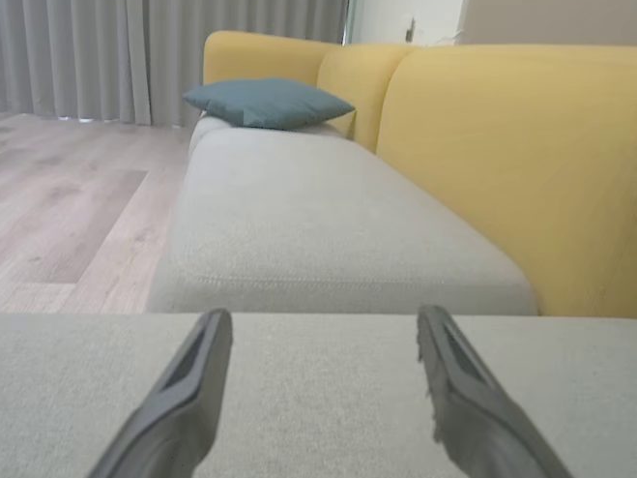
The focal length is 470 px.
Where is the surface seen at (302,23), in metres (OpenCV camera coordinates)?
(-0.117, -1.539, 3.526)

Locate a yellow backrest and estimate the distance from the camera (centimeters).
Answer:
(592,173), 67.1 centimeters

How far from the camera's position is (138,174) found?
7.389 ft

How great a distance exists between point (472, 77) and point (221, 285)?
0.776 m

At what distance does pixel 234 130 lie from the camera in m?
1.521

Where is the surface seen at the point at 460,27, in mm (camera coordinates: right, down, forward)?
(525, -778, 1803)

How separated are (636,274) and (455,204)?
0.449 m

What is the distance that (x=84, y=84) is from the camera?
3.396 meters

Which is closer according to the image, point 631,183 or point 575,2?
point 631,183

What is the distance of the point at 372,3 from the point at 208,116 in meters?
1.622

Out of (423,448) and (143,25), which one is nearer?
(423,448)

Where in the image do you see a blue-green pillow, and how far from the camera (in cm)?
[267,102], 167.1 cm

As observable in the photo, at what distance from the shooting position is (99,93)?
3437mm

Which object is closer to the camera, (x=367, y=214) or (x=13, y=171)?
(x=367, y=214)

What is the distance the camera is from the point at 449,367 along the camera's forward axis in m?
0.082

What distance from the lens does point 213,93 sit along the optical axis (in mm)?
1762

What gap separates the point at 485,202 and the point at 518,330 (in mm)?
513

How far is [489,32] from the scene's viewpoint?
1.618 m

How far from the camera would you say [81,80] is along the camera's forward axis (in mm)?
3384
